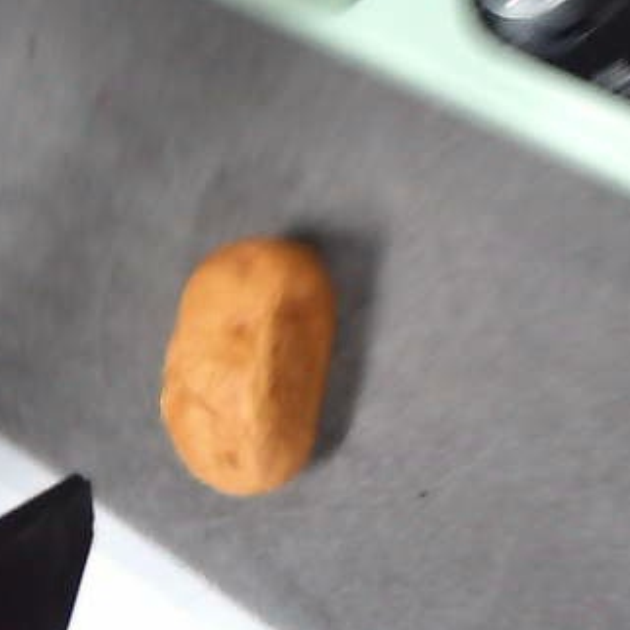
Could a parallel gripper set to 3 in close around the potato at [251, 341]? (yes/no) yes
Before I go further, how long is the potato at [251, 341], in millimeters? 90
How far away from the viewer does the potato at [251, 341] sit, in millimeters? 293
